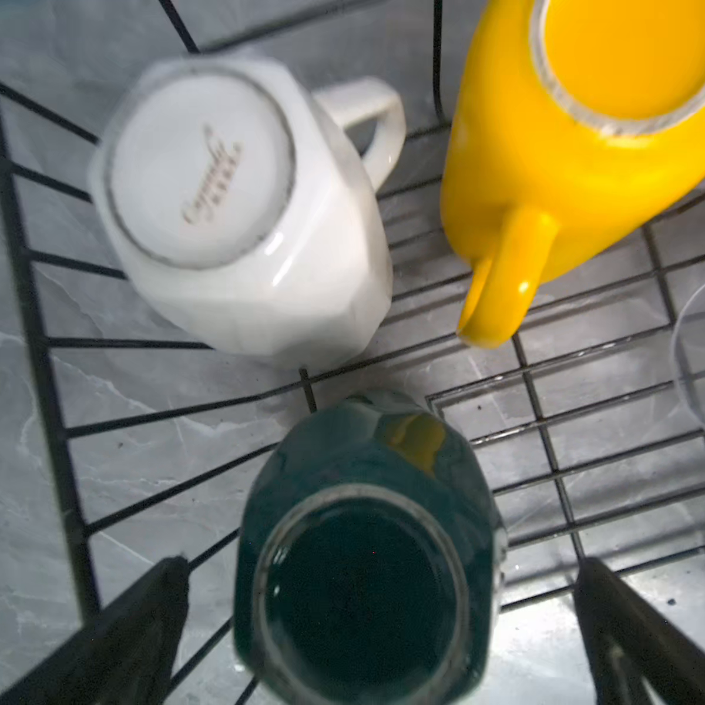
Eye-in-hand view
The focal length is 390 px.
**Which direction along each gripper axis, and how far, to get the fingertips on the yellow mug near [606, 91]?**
6.0cm right, 10.0cm up, 5.9cm forward.

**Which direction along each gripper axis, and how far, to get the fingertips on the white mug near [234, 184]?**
3.4cm left, 8.0cm up, 4.0cm forward.

